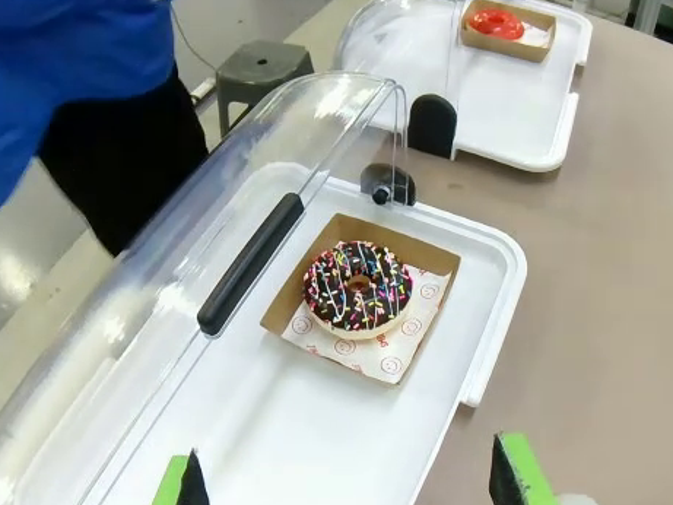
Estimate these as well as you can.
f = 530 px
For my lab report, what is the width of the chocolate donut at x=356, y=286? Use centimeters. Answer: About 8.7 cm
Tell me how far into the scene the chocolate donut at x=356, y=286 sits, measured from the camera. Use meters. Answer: About 0.447 m
